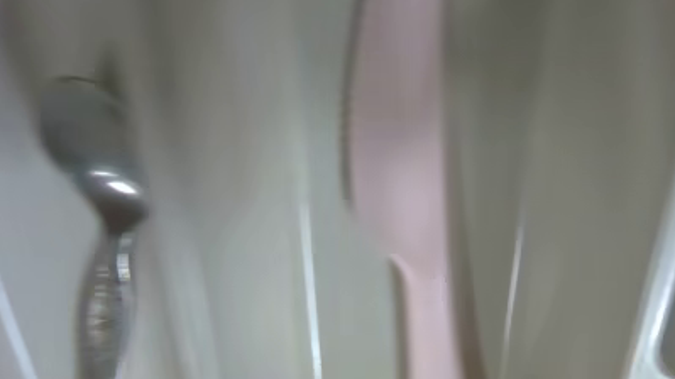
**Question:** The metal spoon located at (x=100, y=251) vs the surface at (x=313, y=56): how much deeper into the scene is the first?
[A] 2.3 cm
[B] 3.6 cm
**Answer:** A

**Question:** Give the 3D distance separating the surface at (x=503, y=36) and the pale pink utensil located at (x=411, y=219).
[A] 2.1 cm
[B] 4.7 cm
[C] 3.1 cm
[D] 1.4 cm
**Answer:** B

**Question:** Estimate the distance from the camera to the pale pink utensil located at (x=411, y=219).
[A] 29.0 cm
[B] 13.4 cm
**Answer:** B

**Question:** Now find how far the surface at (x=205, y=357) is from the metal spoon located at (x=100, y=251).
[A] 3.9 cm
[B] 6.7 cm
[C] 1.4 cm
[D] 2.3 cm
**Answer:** A

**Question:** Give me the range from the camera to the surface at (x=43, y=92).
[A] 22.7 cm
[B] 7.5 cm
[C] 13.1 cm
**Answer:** C

